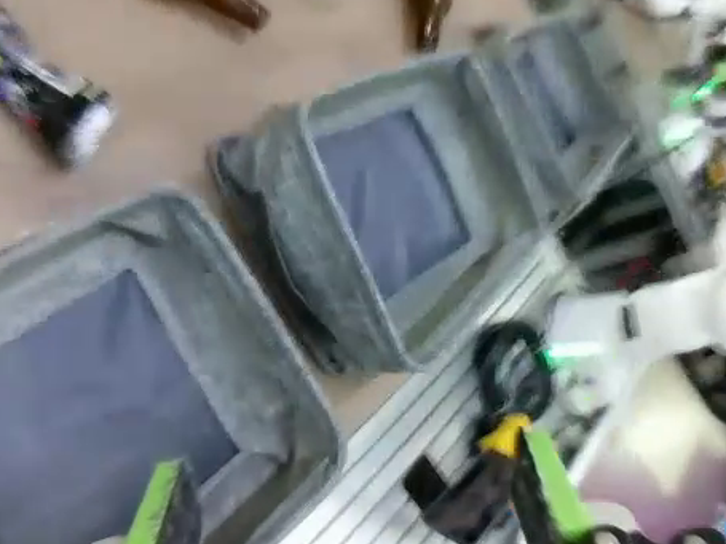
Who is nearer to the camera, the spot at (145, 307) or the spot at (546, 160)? Should be the spot at (145, 307).
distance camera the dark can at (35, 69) It's 32.5cm away.
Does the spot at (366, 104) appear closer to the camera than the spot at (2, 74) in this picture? no
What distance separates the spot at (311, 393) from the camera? It's 37.2cm away.
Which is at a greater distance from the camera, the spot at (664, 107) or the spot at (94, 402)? My answer is the spot at (664, 107).
